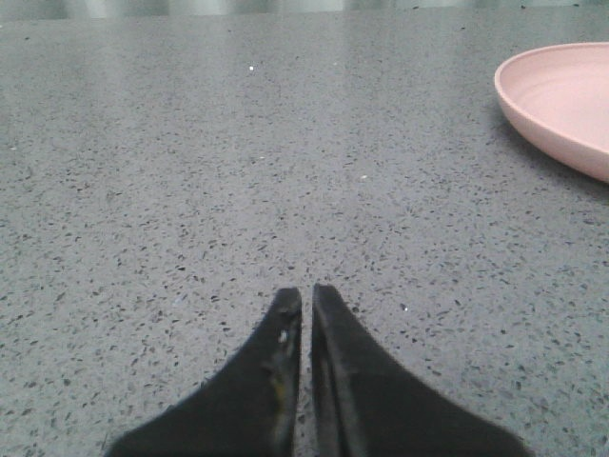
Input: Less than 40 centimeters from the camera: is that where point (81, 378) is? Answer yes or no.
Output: yes
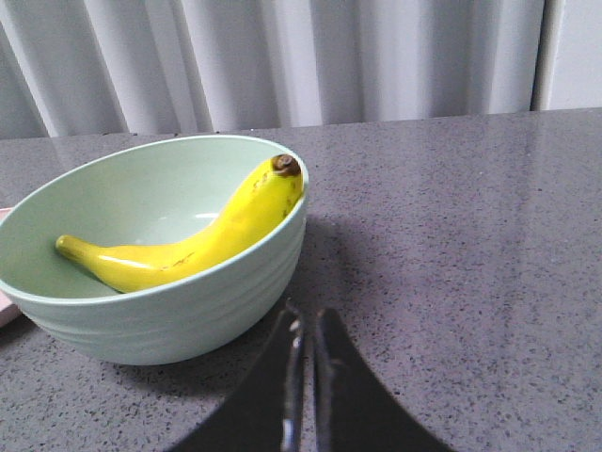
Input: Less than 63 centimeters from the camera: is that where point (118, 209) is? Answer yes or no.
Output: yes
